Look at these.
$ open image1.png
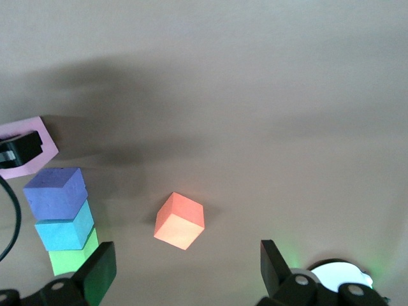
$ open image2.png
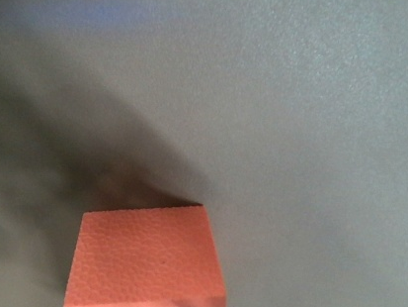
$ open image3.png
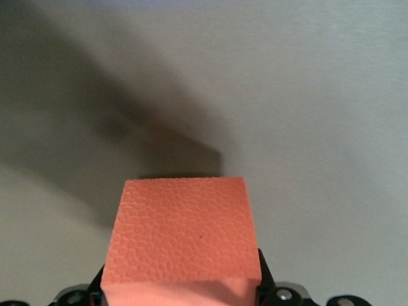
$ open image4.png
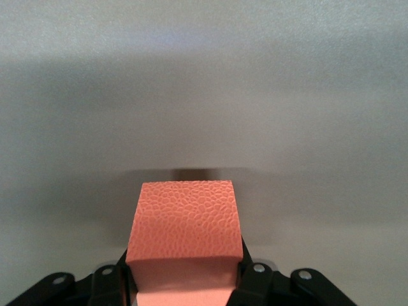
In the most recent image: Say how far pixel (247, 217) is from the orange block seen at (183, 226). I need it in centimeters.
9.7 cm
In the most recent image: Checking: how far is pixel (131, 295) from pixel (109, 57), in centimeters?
14.4 cm
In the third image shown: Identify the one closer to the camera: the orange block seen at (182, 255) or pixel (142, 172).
The orange block seen at (182, 255)
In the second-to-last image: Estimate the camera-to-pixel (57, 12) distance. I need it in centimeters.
13.0 cm
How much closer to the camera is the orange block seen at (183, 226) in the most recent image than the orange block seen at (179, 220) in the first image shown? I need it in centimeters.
26.4 cm
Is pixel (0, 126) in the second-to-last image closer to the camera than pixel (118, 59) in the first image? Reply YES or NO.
YES
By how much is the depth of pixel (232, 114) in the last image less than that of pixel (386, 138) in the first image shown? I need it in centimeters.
23.3 cm
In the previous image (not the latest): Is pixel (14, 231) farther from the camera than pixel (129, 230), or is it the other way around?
Pixel (14, 231)
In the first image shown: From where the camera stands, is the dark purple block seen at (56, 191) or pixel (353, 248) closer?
The dark purple block seen at (56, 191)
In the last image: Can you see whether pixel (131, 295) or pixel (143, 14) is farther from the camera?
Pixel (143, 14)
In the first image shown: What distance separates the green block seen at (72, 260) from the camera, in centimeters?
41.4 cm
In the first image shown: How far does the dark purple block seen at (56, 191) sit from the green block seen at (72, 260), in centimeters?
14.3 cm
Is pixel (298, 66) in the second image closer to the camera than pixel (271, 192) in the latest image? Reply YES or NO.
YES
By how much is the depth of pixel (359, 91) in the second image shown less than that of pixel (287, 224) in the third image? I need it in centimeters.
4.1 cm
